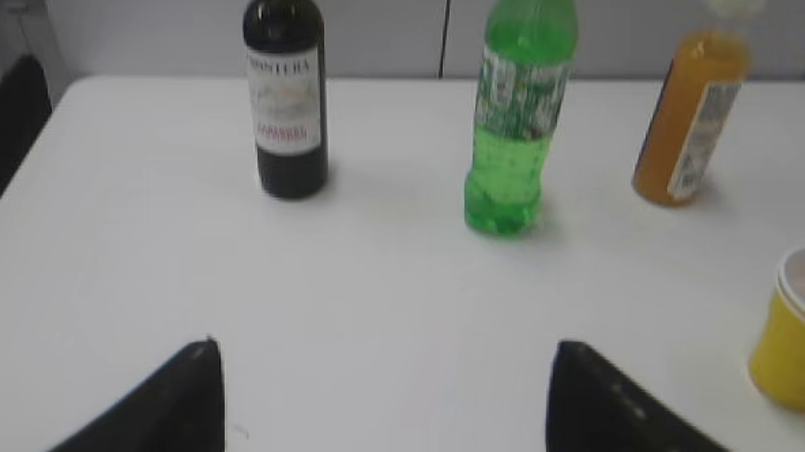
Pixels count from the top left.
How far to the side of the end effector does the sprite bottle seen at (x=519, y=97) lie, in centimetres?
Close to 9.4 cm to the right.
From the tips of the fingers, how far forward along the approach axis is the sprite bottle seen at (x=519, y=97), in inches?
Around 13.7 in forward.
